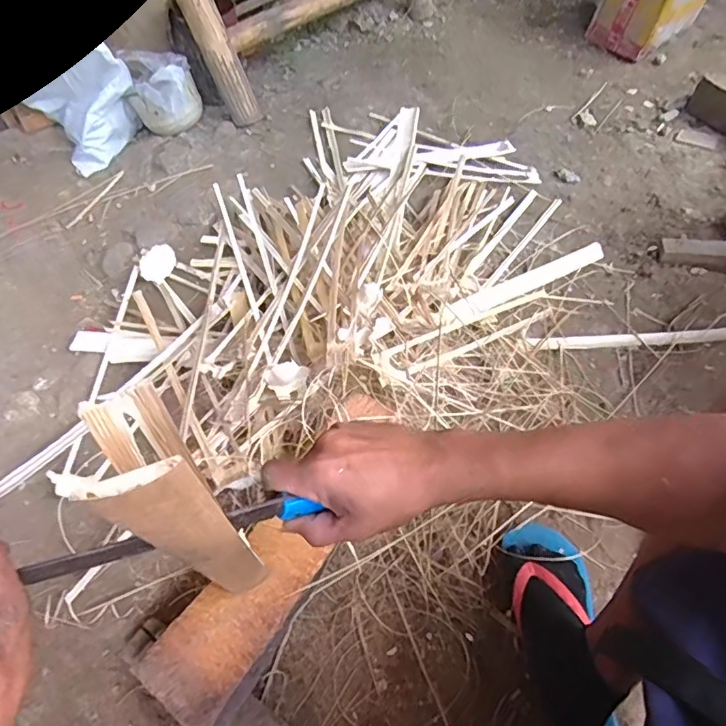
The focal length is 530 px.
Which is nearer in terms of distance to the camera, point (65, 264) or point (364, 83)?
point (65, 264)

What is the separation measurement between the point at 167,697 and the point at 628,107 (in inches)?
72.19

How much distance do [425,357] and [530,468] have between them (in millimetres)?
509

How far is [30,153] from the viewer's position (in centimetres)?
139.0

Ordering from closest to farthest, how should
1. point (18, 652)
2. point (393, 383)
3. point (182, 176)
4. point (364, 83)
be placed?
point (18, 652), point (393, 383), point (182, 176), point (364, 83)

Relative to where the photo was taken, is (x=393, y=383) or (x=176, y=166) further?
(x=176, y=166)

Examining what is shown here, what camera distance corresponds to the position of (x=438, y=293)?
91.7 cm

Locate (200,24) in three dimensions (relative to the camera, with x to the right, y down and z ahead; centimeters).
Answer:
(-38.9, -81.2, 127.2)

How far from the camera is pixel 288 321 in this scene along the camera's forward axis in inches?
34.64

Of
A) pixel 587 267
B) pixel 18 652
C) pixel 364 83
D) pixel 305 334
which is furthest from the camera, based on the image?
pixel 364 83

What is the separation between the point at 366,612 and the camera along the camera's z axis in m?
0.699

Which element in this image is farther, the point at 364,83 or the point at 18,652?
the point at 364,83

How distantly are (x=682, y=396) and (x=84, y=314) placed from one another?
3.806 ft

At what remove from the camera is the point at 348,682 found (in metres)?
0.656

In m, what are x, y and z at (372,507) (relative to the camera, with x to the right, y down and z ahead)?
(0.006, 0.096, 0.353)

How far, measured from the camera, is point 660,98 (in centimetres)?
159.7

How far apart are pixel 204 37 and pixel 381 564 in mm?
1275

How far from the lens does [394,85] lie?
154.9cm

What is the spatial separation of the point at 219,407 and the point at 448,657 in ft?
1.532

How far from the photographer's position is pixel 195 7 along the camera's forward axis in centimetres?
124.7

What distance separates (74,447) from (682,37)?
2.069m

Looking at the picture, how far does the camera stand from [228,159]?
4.419 feet

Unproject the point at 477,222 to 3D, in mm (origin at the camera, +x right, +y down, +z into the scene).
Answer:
(256, -315, 1190)
